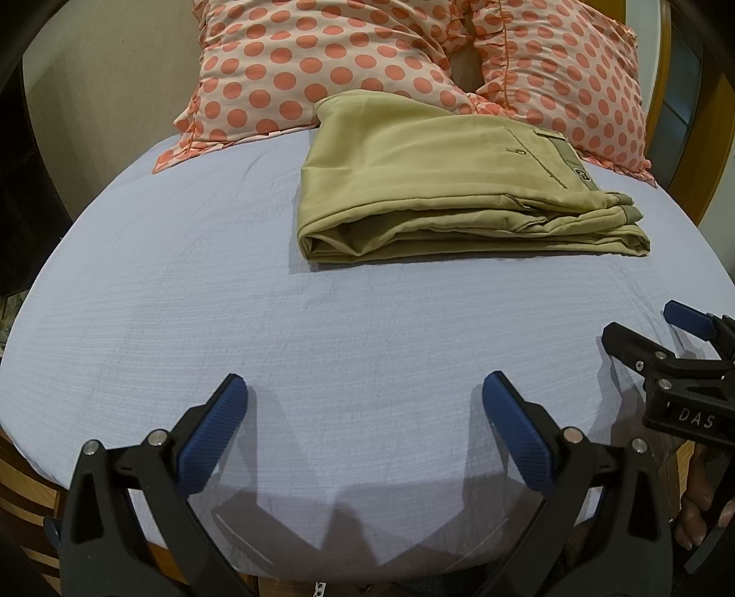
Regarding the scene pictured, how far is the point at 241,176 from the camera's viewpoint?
23.9 centimetres

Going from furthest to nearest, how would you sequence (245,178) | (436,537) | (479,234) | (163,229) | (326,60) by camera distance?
(326,60)
(245,178)
(163,229)
(479,234)
(436,537)

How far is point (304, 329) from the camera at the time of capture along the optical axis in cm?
13.5

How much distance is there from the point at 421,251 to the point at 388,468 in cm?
11.7

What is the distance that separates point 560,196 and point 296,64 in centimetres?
34.2

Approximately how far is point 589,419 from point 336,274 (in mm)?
159

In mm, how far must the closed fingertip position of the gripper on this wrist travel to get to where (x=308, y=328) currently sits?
35

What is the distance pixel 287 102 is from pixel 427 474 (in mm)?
393

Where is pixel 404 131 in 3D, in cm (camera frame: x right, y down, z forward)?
(3.6, -16.1, 23.1)

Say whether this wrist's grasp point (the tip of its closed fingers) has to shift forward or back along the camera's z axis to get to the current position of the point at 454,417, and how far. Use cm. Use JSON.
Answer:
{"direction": "back", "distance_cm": 2.3}

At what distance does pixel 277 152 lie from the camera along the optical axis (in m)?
0.269

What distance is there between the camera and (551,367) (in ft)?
0.388

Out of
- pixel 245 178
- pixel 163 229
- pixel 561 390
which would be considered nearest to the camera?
pixel 561 390

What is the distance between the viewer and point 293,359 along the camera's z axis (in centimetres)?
12.4

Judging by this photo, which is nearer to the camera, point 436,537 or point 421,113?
point 436,537

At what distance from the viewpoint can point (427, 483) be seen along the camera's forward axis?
0.296ft

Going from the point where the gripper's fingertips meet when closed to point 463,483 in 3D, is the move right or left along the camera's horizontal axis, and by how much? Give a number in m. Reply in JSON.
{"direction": "right", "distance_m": 0.039}

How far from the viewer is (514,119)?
1.077 ft

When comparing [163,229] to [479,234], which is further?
[163,229]

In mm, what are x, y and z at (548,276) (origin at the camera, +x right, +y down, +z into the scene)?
(119, -16, 157)

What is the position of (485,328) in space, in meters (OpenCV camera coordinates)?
(0.061, 0.014, 0.134)

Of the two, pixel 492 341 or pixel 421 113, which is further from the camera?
pixel 421 113

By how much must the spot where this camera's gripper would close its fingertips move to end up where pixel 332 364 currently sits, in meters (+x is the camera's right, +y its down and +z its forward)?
(-0.015, -0.006, -0.008)

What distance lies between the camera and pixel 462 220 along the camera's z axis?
14.8 cm

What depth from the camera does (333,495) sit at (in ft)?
0.287

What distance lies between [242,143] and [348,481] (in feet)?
1.256

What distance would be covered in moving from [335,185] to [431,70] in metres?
0.314
